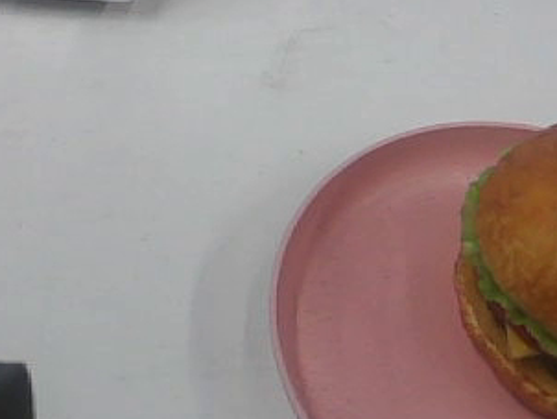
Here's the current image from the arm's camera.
depth of point (491, 135) (cm):
44.9
depth of point (299, 152) (cm):
47.6
depth of point (319, 48) (cm):
52.6
depth of point (69, 285) (cm):
42.6
